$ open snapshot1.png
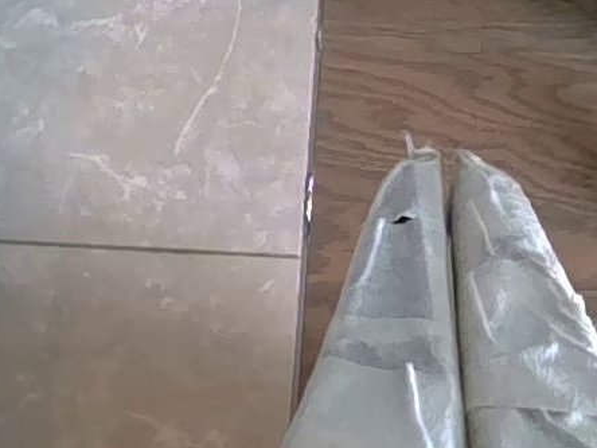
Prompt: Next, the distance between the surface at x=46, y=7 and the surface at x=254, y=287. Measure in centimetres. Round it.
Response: The distance separating the surface at x=46, y=7 and the surface at x=254, y=287 is roughly 29cm.

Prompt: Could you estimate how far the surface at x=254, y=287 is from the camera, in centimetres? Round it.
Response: The surface at x=254, y=287 is at a depth of 65cm.

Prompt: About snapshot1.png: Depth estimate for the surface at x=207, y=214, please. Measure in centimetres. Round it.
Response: The camera sees the surface at x=207, y=214 at a depth of 66cm.

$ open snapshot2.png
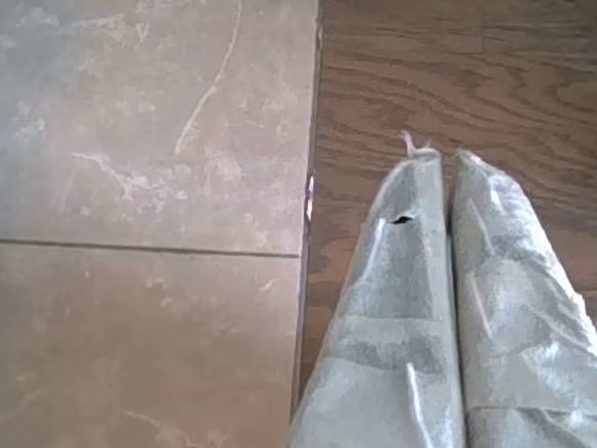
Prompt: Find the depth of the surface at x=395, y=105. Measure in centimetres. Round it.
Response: The estimated depth of the surface at x=395, y=105 from the camera is 68cm.

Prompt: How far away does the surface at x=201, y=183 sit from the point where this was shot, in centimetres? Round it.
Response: The range from the camera to the surface at x=201, y=183 is 67cm.

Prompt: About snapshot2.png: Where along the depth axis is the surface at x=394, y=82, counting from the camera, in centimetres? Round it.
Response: Judging by eye, the surface at x=394, y=82 is 68cm from the camera.

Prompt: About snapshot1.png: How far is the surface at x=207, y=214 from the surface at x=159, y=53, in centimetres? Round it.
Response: The surface at x=207, y=214 and the surface at x=159, y=53 are 14cm apart.

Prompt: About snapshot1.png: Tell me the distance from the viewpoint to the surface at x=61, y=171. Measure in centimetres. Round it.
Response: The depth of the surface at x=61, y=171 is 68cm.

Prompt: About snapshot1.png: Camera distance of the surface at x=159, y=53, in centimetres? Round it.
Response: The surface at x=159, y=53 has a depth from the camera of 70cm.

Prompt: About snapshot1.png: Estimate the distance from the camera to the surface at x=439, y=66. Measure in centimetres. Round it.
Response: The surface at x=439, y=66 lies at roughly 68cm from the camera.

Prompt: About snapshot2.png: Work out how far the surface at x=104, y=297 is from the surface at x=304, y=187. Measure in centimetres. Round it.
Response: The 3D distance between the surface at x=104, y=297 and the surface at x=304, y=187 comes to 17cm.

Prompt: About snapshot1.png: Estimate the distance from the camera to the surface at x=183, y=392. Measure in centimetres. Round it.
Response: The surface at x=183, y=392 appears at a camera distance of 64cm.

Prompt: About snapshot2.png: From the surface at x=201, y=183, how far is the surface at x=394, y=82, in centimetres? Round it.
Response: As the crow flies, the surface at x=201, y=183 to the surface at x=394, y=82 is 17cm.

